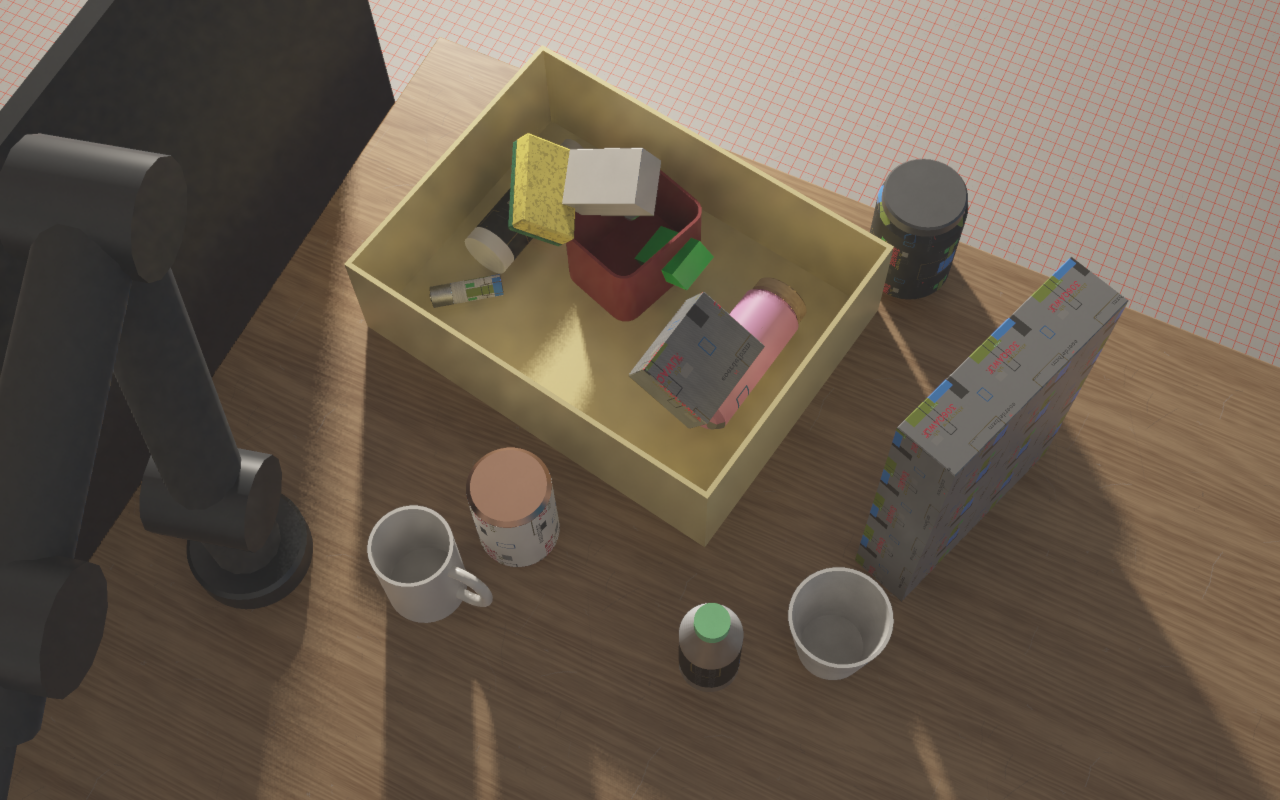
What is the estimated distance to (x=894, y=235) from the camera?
1.440m

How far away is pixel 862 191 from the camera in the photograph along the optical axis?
2.428 m

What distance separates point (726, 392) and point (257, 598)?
453 mm

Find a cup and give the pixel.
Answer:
[839, 622]

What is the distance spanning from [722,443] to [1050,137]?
1.232 m

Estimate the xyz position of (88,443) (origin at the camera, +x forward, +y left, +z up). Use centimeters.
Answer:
(95.3, 33.6, -2.6)

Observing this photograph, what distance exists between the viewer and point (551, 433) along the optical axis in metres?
1.443

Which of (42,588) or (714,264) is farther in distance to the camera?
(714,264)

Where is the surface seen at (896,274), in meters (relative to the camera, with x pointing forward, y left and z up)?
(1.493, -0.245, 0.120)

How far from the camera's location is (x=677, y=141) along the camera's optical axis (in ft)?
4.931

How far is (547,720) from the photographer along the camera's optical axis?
136.4 cm

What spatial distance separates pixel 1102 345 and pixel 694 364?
34.5 centimetres

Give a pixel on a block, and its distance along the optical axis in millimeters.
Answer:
[682, 262], 1479 millimeters

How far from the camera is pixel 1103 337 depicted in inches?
48.42

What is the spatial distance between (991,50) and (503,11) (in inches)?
31.53

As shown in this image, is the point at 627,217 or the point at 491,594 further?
the point at 627,217

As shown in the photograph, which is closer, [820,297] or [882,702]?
[882,702]

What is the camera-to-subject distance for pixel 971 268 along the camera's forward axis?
5.081 feet

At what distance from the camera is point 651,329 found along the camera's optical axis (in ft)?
4.996
